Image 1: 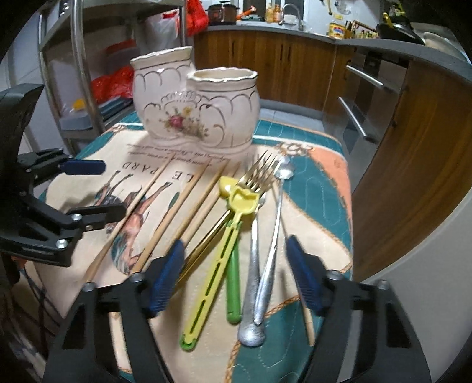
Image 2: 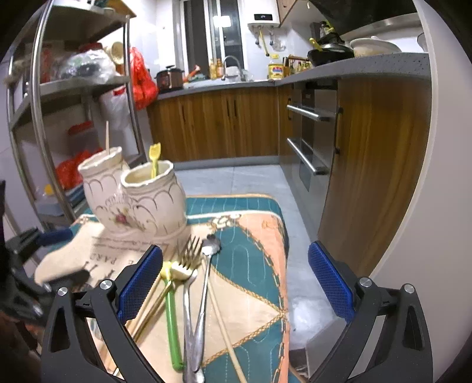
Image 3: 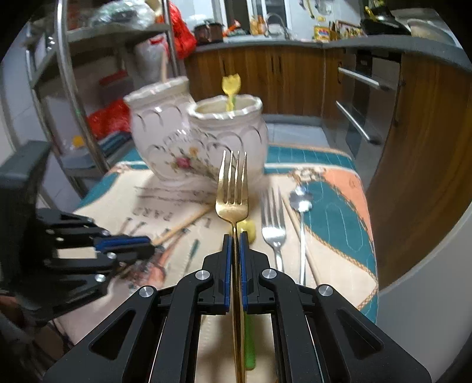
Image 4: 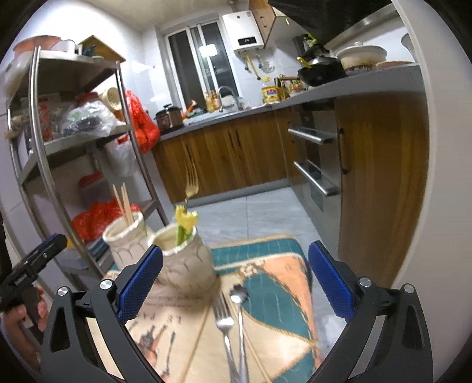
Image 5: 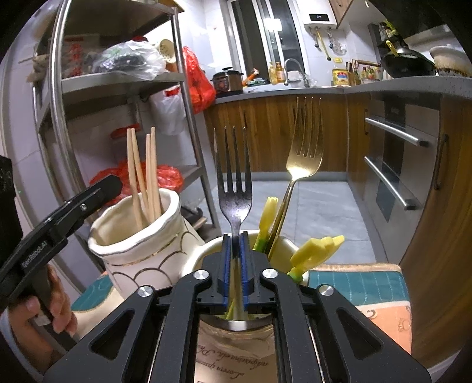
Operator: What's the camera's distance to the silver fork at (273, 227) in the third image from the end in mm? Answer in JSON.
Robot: {"value_mm": 178}
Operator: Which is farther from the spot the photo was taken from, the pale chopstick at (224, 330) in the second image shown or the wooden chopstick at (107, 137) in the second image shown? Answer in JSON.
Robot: {"value": "wooden chopstick"}
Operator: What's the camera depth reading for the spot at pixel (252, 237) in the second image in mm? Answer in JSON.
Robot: {"value_mm": 242}
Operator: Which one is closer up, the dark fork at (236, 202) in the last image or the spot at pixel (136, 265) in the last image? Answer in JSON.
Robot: {"value": "spot at pixel (136, 265) in the last image"}
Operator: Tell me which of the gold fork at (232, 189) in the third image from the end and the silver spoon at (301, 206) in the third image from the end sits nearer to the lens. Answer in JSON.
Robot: {"value": "gold fork"}
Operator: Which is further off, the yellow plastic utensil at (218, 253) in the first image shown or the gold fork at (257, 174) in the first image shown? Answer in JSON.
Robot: {"value": "gold fork"}
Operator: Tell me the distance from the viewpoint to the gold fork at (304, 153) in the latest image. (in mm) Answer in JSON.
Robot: {"value_mm": 123}
